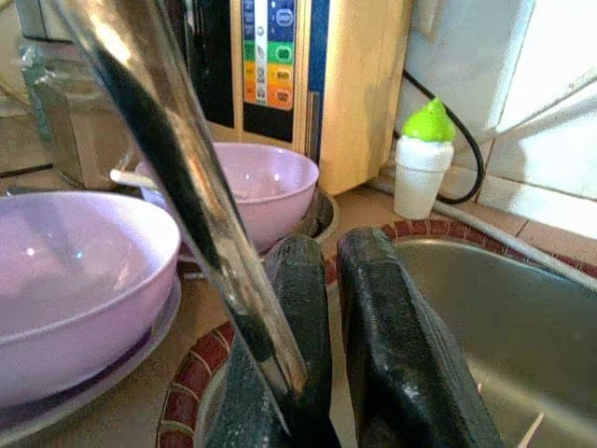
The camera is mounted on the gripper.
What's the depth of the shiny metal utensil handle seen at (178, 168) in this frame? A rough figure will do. Approx. 47mm
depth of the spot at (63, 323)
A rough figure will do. Approx. 133mm
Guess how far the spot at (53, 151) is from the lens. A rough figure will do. Approx. 419mm
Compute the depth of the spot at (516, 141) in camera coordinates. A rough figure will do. Approx. 387mm
